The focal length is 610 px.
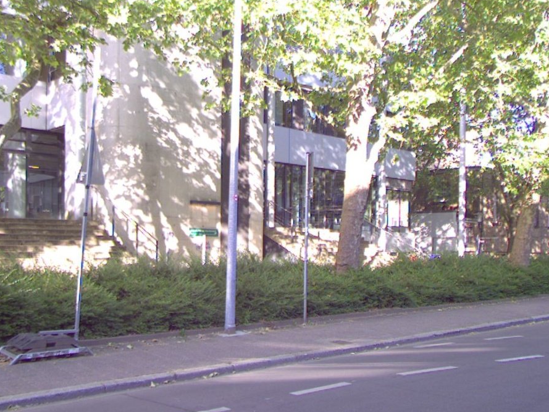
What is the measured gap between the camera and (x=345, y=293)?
13.3 meters

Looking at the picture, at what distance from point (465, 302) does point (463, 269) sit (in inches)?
82.0

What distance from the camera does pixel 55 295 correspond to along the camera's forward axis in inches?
347

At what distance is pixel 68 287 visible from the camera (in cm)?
924

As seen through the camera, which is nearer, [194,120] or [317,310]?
[317,310]

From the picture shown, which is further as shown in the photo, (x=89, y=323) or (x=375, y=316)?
(x=375, y=316)

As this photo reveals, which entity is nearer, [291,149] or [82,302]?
[82,302]

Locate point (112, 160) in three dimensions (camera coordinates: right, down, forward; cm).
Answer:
(-504, -136, 1882)

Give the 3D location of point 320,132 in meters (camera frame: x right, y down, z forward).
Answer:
(2.33, -3.62, 32.34)

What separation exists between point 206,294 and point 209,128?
35.9 feet

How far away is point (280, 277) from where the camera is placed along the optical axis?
41.3 ft

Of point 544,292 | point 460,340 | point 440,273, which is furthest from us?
point 544,292

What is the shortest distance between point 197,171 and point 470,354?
12823 mm

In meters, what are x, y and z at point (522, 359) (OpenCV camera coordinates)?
(3.45, 2.08, 8.83)

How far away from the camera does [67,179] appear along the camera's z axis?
66.4 ft

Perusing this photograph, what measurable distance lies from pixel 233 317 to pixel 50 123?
13961 millimetres

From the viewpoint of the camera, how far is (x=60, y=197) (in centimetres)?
2220

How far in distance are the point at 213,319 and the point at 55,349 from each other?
3463 millimetres

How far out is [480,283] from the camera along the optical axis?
17394 millimetres

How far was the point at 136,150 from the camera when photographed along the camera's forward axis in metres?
18.9

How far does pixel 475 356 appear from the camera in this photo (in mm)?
9084

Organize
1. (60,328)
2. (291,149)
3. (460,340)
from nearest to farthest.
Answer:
(60,328) < (460,340) < (291,149)

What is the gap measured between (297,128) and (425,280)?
1657 centimetres
